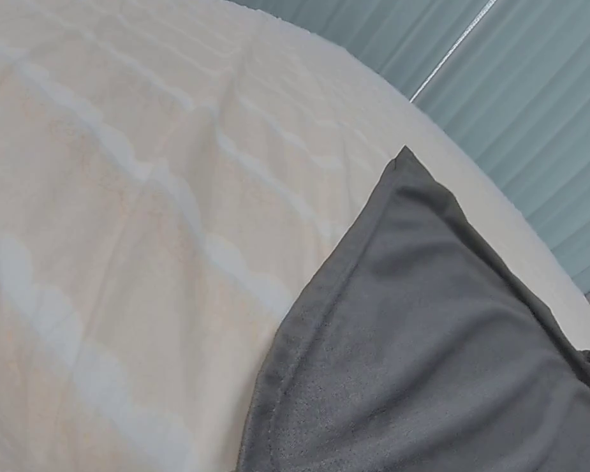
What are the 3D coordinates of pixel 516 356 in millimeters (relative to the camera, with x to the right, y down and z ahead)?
(188, 90, 238)

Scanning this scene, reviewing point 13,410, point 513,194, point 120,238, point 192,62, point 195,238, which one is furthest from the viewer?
point 513,194

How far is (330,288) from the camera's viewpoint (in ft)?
0.525

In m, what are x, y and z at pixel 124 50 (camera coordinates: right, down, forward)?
(-0.129, -0.155, 0.234)

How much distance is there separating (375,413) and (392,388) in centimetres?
1.8

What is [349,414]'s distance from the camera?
0.120 metres

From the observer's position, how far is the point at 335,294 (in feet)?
0.522

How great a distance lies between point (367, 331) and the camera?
0.515 ft

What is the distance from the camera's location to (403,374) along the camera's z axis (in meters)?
0.151

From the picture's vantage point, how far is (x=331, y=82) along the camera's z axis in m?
0.551

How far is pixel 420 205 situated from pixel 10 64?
1.119 feet

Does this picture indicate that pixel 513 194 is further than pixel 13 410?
Yes

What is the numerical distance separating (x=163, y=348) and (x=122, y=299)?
2.2 cm

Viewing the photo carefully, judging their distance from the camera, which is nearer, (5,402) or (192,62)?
(5,402)

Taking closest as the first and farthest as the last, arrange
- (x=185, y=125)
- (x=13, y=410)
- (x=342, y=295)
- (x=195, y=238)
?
(x=13, y=410)
(x=195, y=238)
(x=342, y=295)
(x=185, y=125)

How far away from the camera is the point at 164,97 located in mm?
207

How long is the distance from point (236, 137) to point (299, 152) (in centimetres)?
5.6

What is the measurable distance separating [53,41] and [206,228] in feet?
0.664

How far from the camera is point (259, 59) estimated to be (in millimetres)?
411

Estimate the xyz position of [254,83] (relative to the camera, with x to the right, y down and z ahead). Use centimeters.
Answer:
(-3.7, -15.2, 32.3)

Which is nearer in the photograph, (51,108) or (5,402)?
(5,402)

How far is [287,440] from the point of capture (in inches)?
3.87

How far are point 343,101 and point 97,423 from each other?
506 millimetres
